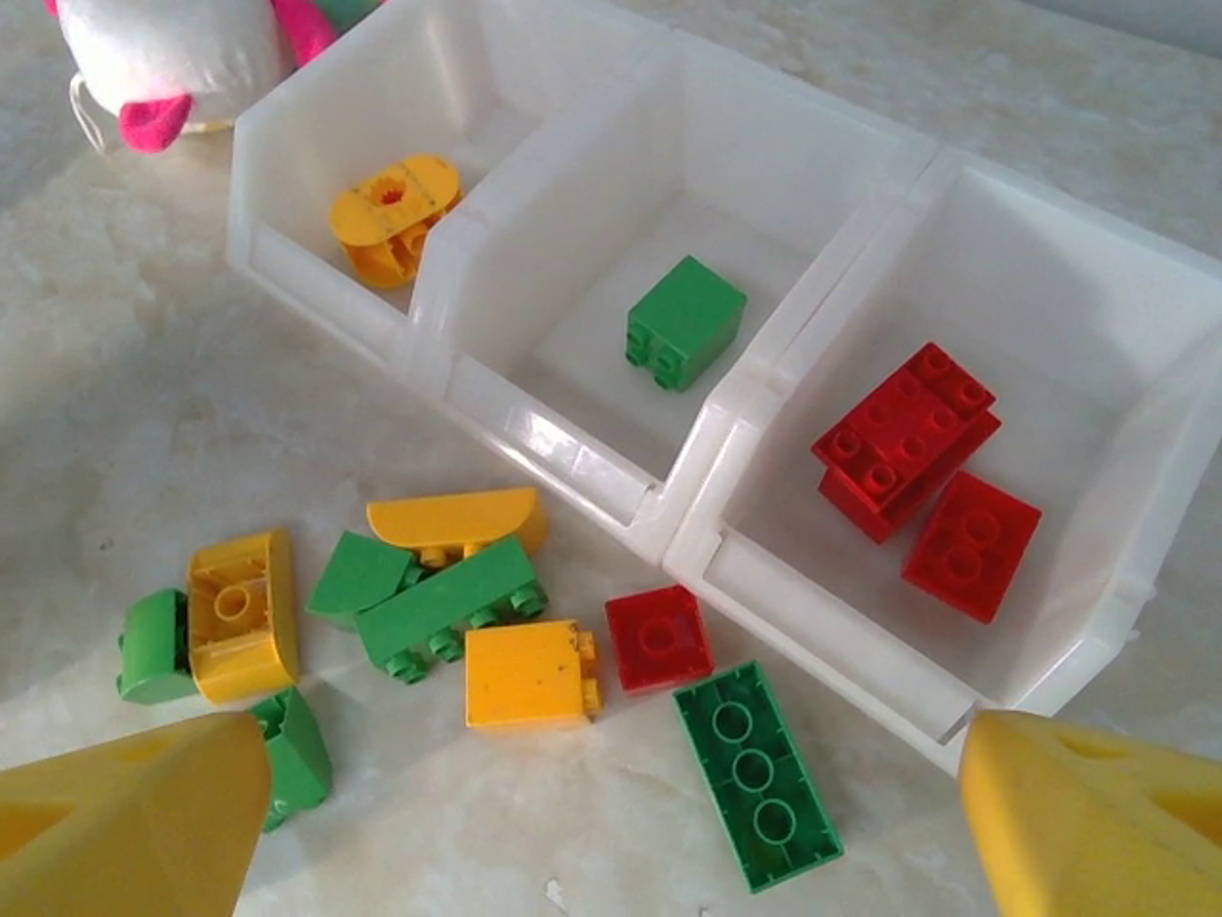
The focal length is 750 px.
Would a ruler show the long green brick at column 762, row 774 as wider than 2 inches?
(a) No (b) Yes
(a) No
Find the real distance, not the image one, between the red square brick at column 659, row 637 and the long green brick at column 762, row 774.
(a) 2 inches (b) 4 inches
(a) 2 inches
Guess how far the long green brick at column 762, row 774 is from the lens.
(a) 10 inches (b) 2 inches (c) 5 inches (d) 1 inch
(a) 10 inches
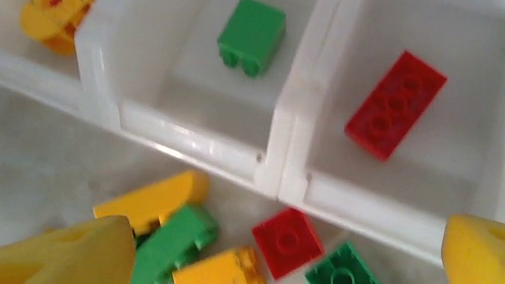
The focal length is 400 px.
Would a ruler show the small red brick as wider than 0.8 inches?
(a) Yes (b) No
(a) Yes
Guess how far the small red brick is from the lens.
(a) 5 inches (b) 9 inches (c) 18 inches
(b) 9 inches
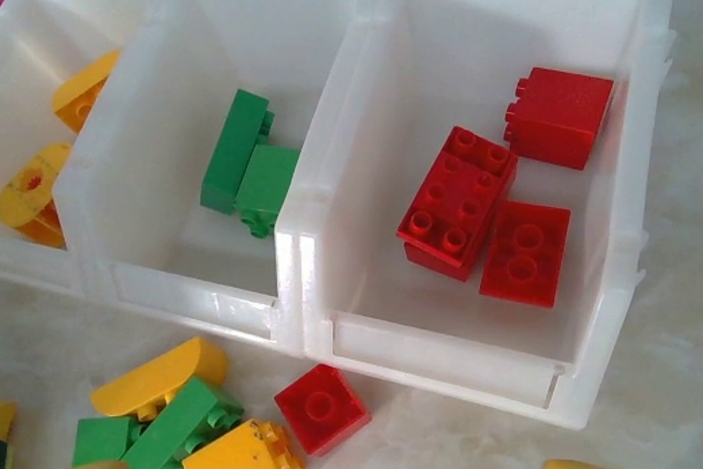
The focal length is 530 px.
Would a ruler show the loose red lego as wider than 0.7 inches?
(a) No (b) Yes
(b) Yes
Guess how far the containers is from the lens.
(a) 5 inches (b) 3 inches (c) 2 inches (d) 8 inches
(d) 8 inches
